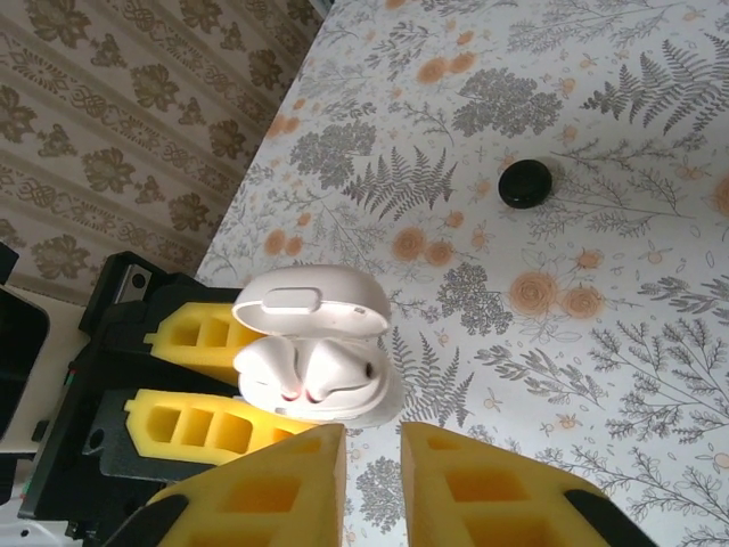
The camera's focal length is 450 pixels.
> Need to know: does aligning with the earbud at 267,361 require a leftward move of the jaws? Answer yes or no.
yes
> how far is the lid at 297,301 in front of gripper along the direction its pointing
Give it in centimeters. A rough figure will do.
around 3 cm
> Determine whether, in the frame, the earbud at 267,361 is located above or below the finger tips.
above
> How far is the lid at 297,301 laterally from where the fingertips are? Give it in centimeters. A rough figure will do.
2 cm left
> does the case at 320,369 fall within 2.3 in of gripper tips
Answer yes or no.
yes
